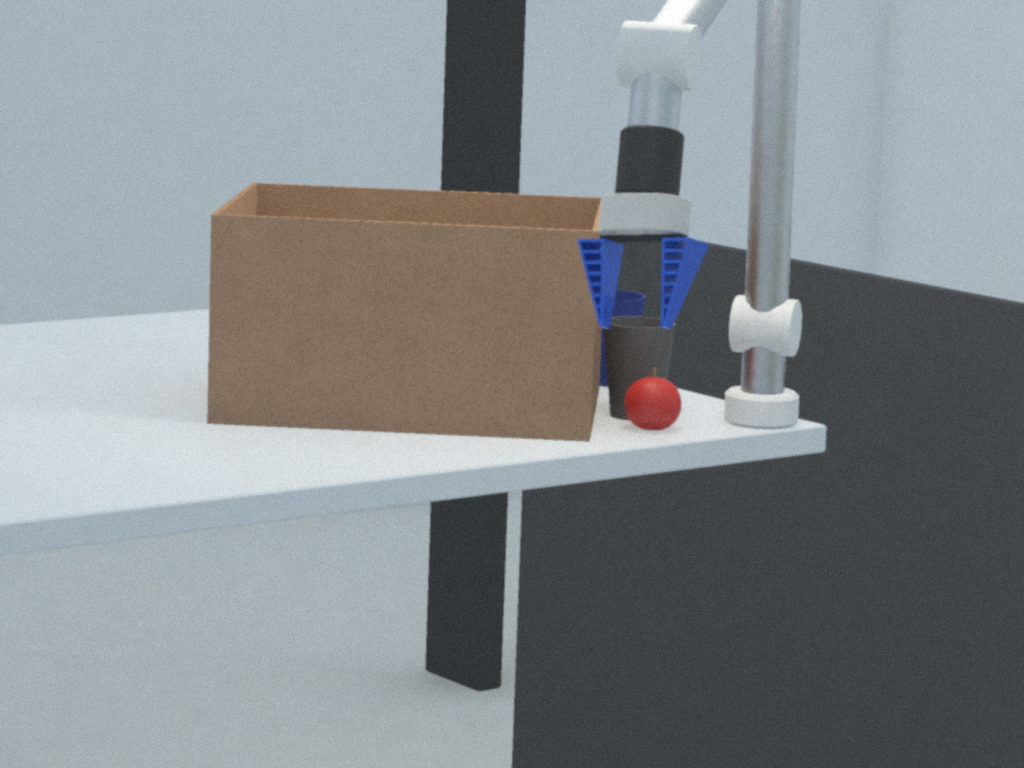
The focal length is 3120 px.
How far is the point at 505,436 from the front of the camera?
324.5 centimetres

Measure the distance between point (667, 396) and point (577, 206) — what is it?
0.309 metres

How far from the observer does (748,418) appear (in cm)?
334.2

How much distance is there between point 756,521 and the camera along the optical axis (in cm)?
401.3

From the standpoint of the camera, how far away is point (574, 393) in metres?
3.233

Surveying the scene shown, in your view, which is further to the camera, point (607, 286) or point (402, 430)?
point (402, 430)

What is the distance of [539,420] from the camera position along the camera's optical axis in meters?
3.240

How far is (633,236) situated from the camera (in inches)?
112.05

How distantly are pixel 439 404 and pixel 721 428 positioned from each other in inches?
12.42

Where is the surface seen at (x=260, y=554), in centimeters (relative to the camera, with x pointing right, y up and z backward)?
(-53.3, -36.2, -662.6)

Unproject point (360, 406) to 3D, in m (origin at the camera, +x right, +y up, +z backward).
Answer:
(-0.158, -0.023, -3.249)

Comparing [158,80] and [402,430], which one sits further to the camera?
[158,80]

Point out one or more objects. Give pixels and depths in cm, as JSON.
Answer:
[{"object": "cup", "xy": [634, 356], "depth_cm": 334.4}]

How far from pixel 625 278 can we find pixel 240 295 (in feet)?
3.422

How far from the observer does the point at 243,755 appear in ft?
17.075

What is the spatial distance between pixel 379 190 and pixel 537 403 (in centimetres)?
39.8

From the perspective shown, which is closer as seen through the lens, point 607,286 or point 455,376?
point 607,286

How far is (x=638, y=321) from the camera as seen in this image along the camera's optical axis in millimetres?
3408
